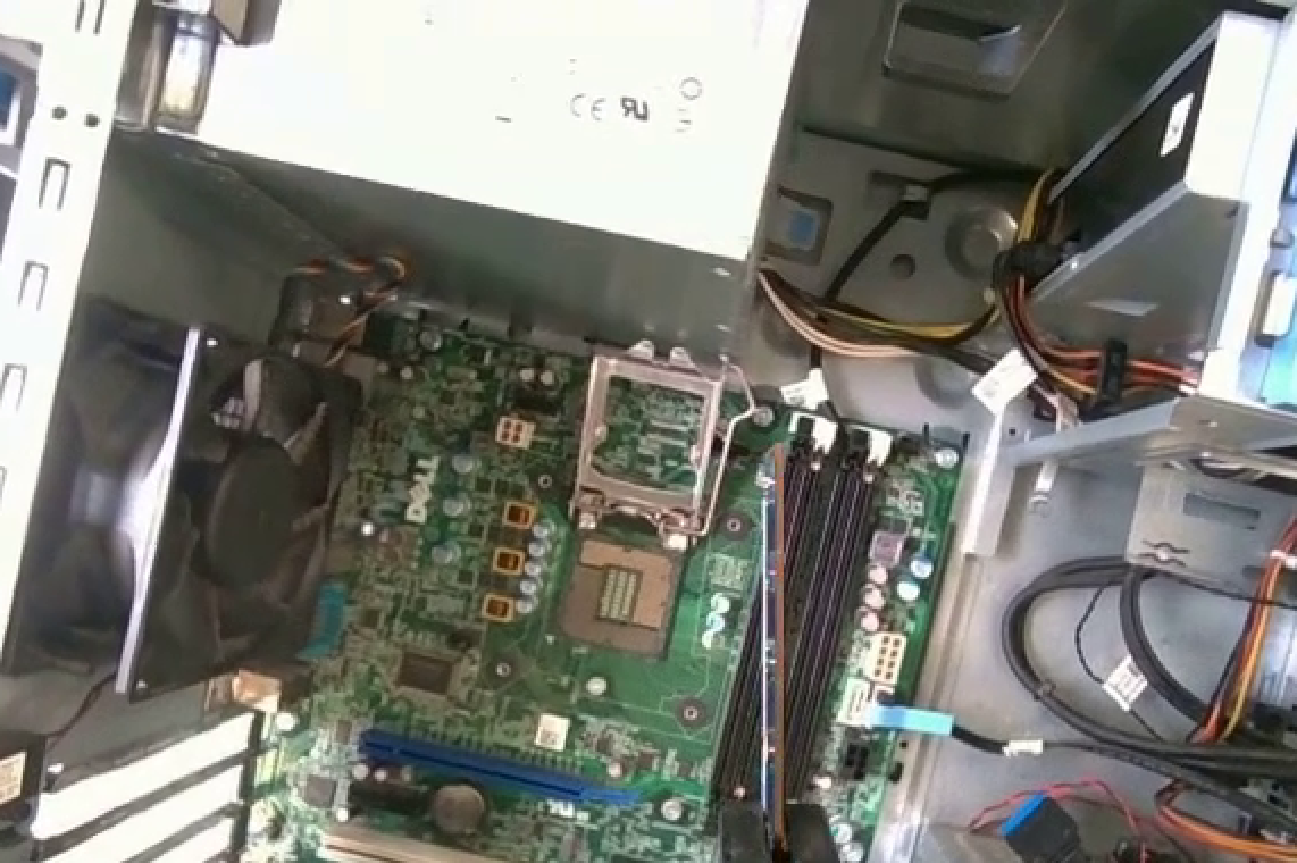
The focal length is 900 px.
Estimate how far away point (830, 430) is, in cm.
32.9
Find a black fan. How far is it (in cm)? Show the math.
Location: (198, 453)
Edge pixels: (145, 693), (221, 343)
Size in the image = √((221 − 145)² + (693 − 343)²) = 358 px
True size ≈ 8.6 cm
Distance from the camera = focal length × true size ÷ size in the image = 900 × 8.6 ÷ 358 = 21.6 cm
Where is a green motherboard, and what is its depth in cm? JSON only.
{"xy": [500, 634], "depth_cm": 35.0}
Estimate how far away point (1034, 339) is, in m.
0.31
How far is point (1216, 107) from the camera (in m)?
0.20
